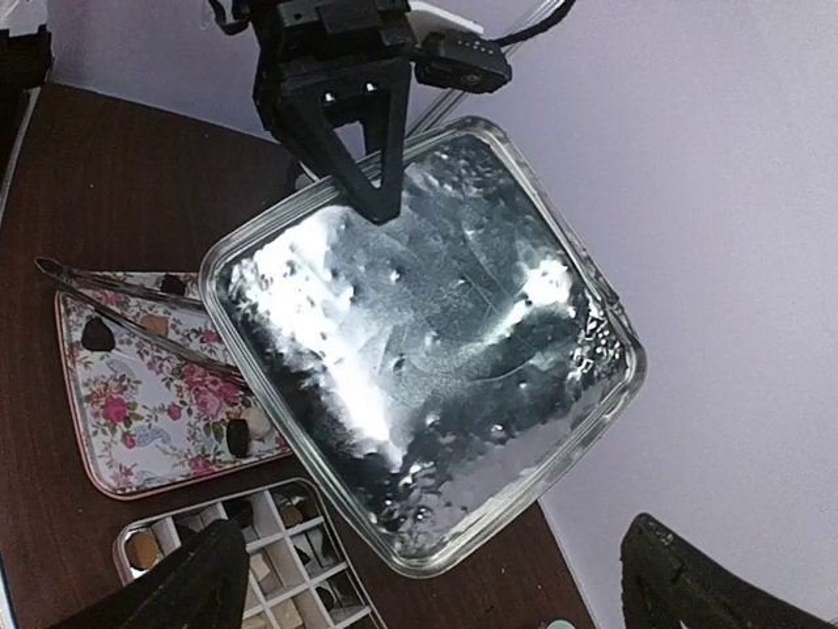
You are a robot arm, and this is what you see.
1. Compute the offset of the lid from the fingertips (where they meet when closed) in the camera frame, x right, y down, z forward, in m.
(0.005, -0.034, 0.116)
